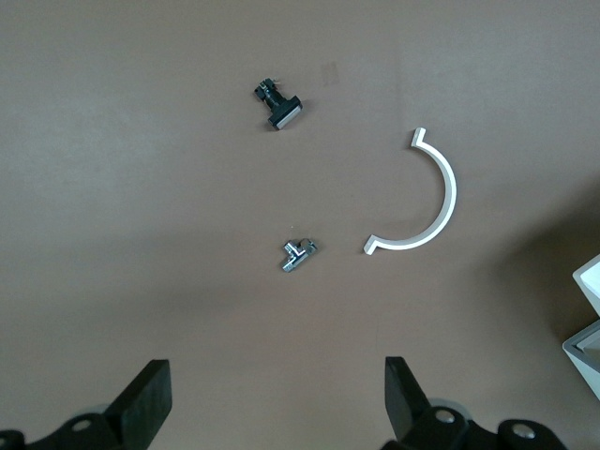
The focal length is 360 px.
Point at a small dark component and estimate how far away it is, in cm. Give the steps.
Pixel: (284, 110)
Edges: (258, 85), (291, 118)
Size in pixels = sqrt((291 - 258)^2 + (118 - 85)^2) = 47 px
Physical size ≈ 6.5 cm
Depth = focal length * physical size / size in pixels = 360 * 6.5 / 47 = 49.8 cm
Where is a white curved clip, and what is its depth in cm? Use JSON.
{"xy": [436, 227], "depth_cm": 53.0}
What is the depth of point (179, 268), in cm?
55.6
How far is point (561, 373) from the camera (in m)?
0.595
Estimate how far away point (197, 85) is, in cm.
50.4
